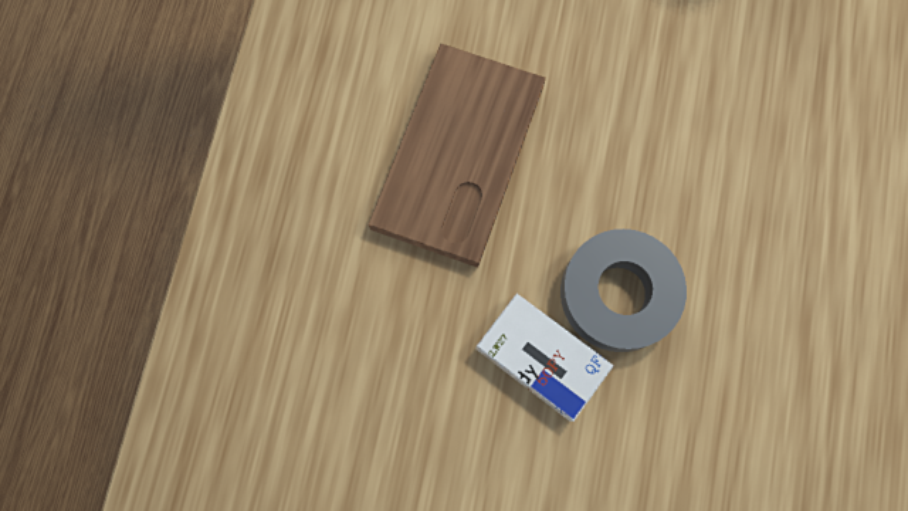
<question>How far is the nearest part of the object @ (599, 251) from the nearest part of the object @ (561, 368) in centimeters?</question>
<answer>0.5</answer>
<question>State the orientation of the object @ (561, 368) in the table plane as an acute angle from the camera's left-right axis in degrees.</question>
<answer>38</answer>
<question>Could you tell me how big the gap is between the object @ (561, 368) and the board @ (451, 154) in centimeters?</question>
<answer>2.9</answer>
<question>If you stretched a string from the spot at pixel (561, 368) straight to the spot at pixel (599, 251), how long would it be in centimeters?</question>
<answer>7.2</answer>
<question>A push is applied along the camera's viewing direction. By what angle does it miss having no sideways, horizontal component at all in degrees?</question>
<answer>13</answer>
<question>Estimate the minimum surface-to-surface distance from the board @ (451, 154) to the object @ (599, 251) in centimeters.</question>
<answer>5.0</answer>
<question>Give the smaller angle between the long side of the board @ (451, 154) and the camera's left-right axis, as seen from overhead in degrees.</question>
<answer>70</answer>
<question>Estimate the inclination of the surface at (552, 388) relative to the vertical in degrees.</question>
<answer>90</answer>
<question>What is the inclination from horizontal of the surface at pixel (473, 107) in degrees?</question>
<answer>0</answer>
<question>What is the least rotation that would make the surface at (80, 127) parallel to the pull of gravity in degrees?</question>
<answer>90</answer>
